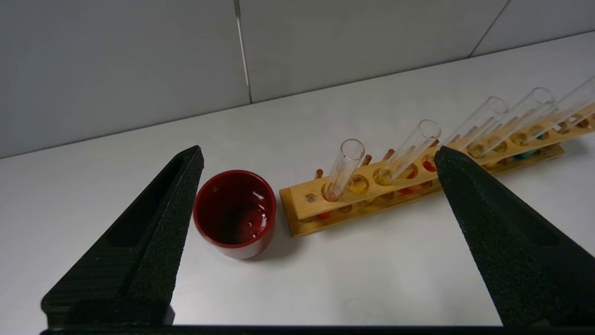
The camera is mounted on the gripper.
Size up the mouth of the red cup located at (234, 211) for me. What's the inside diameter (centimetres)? 7.3
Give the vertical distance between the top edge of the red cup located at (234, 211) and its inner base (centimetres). 7.9
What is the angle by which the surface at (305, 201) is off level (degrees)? 4
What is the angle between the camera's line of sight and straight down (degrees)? 26
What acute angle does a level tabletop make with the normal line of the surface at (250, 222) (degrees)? 77
